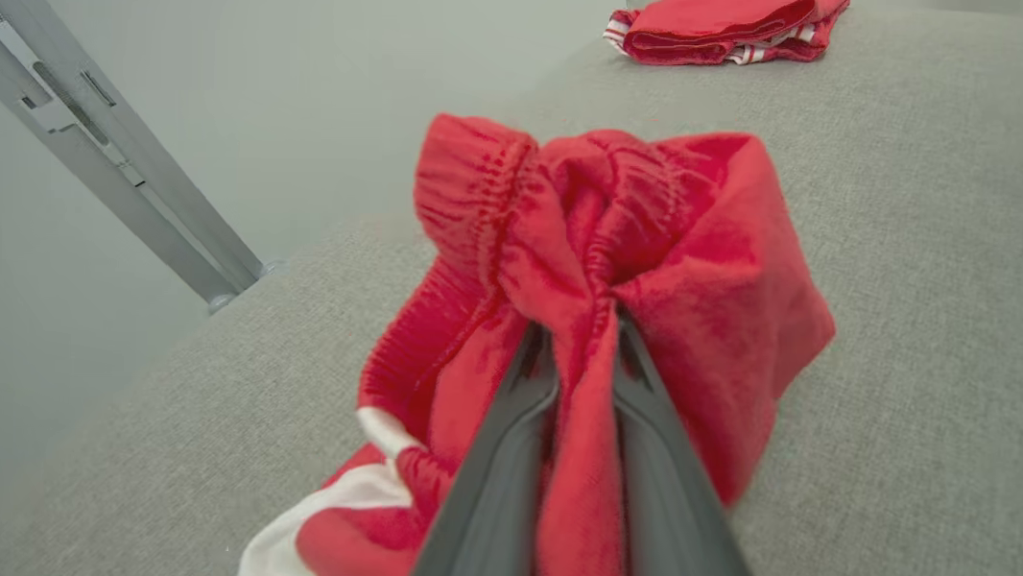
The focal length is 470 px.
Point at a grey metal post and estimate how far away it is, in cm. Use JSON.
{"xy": [105, 131], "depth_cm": 45.7}
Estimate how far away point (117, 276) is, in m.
0.50
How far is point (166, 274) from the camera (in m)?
0.54
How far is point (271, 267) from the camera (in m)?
0.62
